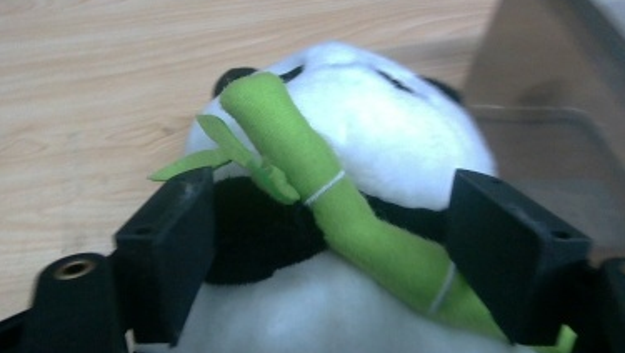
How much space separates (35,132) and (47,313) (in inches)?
9.52

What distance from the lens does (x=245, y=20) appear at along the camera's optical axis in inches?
12.75

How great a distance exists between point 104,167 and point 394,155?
18.7 cm

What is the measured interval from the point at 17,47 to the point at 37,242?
18.3 cm

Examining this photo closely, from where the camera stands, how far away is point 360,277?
0.336 ft

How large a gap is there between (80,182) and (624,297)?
0.253 m

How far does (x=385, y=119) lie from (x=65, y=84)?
24.8cm

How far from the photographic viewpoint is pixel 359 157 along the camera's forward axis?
0.455ft

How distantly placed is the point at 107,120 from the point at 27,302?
12.5cm

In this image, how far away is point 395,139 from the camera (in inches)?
5.64

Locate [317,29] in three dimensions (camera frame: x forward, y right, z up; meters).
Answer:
(0.326, 0.004, 0.133)

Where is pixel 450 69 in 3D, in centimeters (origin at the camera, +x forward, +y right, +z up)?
(31.4, 11.8, 9.2)

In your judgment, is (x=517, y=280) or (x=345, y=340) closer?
(x=517, y=280)

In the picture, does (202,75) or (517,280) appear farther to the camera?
(202,75)

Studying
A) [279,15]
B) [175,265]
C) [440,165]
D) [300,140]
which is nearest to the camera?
[175,265]

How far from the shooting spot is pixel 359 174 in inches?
5.48

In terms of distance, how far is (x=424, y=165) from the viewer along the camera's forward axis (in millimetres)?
135

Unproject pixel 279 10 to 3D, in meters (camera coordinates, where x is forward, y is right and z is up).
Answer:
(0.337, -0.031, 0.155)

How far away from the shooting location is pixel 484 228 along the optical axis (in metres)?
0.086

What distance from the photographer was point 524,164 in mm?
260

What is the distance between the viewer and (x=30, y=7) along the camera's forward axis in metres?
0.306

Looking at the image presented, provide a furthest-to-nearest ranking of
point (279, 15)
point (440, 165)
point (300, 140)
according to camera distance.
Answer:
point (279, 15) → point (440, 165) → point (300, 140)
